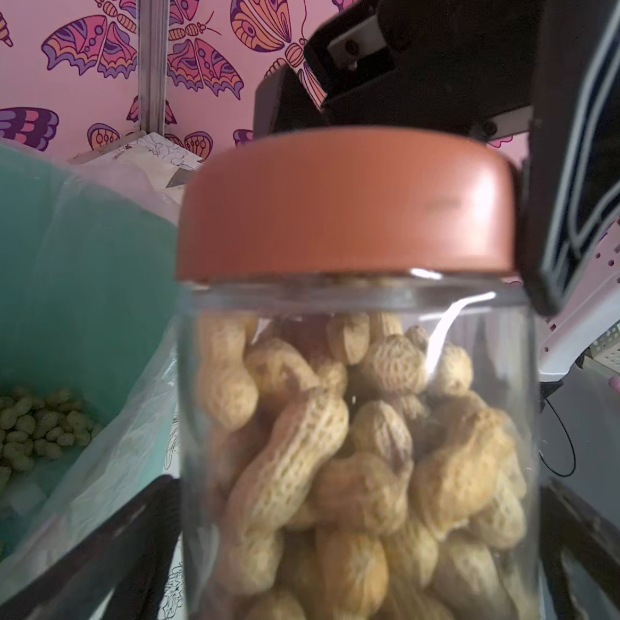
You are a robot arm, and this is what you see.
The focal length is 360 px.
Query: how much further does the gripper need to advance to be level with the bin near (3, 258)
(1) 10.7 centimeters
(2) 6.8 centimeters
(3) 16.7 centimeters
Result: (3)
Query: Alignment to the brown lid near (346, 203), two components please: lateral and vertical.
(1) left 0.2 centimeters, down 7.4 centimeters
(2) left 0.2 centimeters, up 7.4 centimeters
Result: (2)
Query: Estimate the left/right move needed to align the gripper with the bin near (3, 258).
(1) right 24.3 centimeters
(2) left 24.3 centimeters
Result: (2)
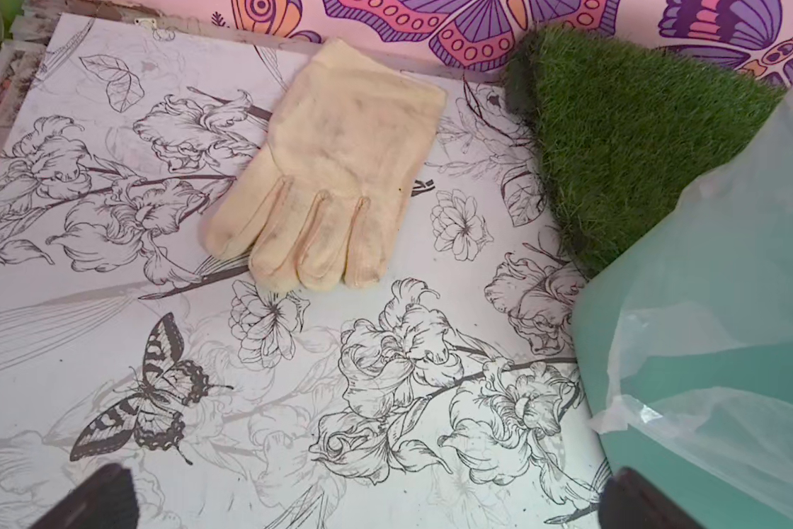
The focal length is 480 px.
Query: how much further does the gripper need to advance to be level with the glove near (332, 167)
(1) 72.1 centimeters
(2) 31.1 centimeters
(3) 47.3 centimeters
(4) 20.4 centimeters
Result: (2)
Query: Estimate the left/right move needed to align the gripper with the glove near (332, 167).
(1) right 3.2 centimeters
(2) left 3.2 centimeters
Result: (2)
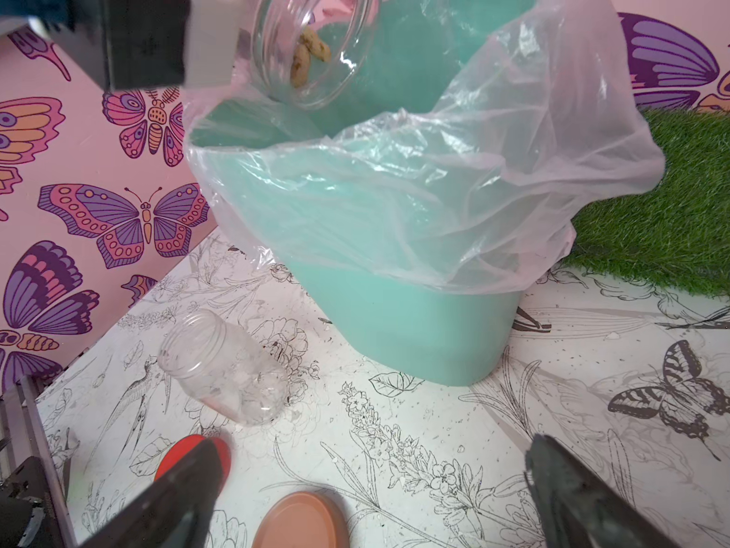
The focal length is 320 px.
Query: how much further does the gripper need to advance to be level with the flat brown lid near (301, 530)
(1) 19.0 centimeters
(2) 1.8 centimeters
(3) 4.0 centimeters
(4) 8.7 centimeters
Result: (4)
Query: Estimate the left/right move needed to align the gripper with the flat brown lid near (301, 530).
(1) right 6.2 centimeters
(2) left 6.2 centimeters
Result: (2)
